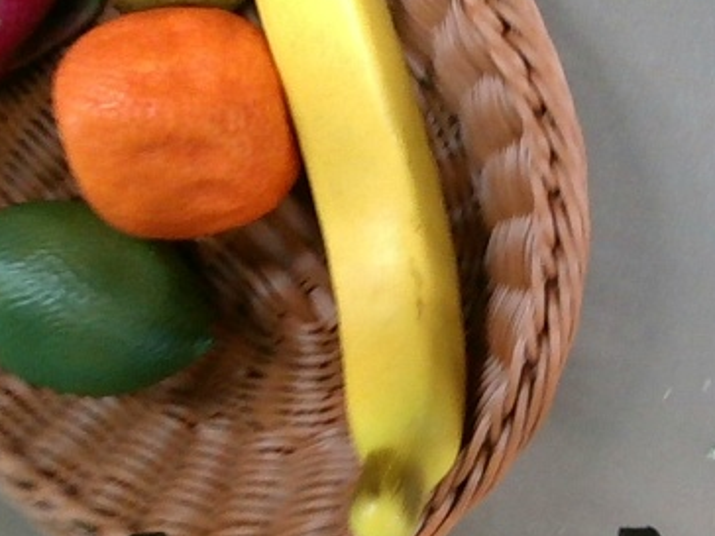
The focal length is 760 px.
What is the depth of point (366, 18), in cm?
22.1
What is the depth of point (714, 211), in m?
0.264
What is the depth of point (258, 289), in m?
0.288
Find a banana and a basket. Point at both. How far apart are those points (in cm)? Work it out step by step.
Banana: pixel (364, 195), depth ≈ 22.7 cm
Basket: pixel (499, 138), depth ≈ 22.4 cm
Offset in the image plane ≈ 4.3 cm
Depth offset = 22.7 - 22.4 = 0.3 cm
Total distance = √(offset in the image plane² + depth offset²) = √(4.3² + 0.3²) = 4.3 cm
